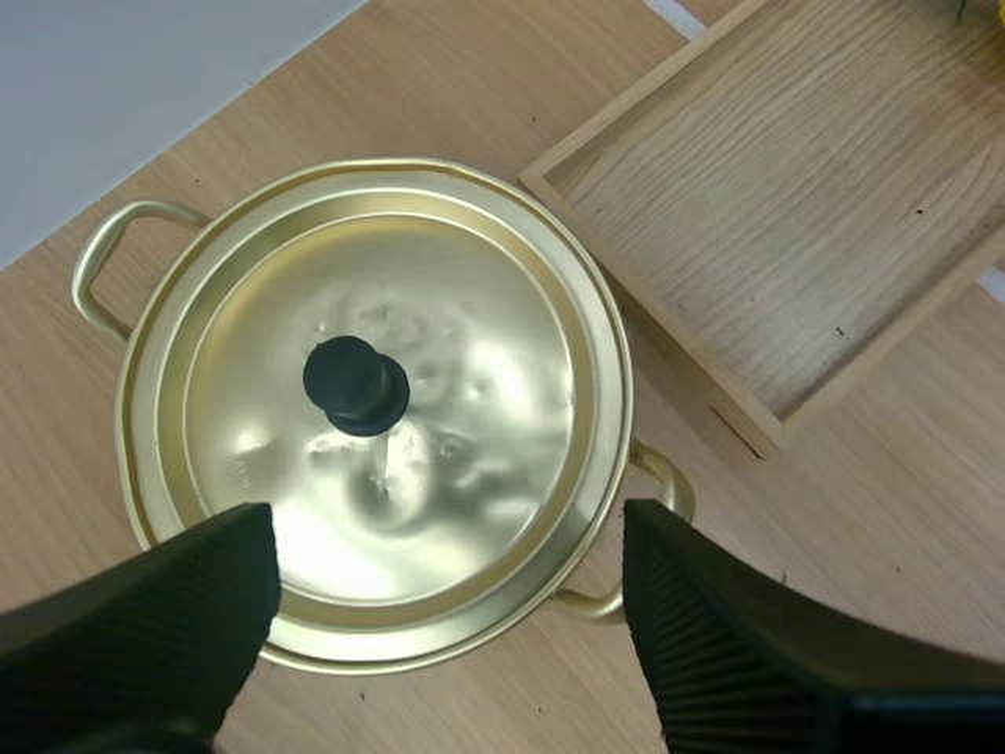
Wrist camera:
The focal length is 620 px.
(1) How much is the width of the black knob near x=357, y=385?
Solution: 2.4 centimeters
(2) What's the camera depth reading for the black knob near x=357, y=385?
Solution: 17.4 centimeters
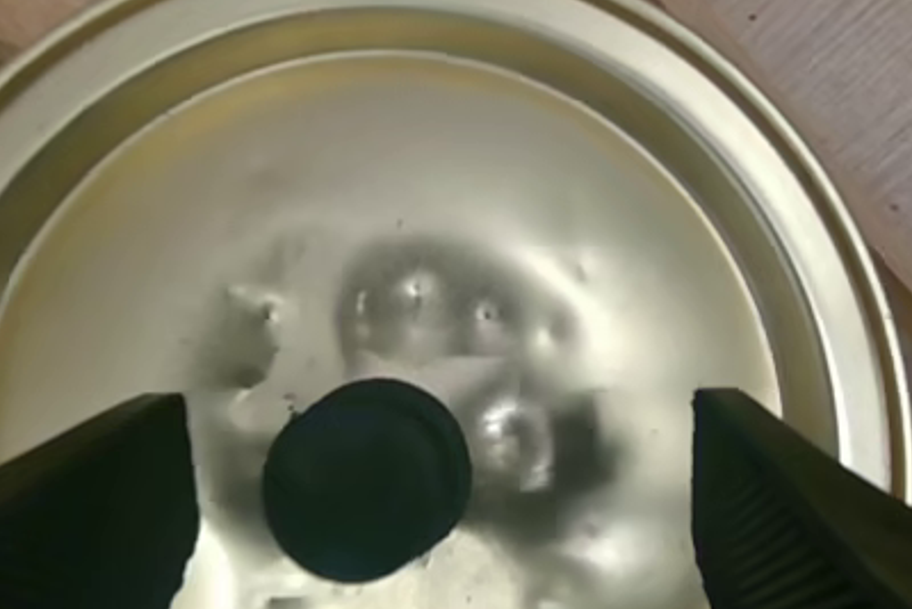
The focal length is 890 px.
(3) What's the camera depth reading for the black knob near x=365, y=475?
Solution: 11.3 centimeters
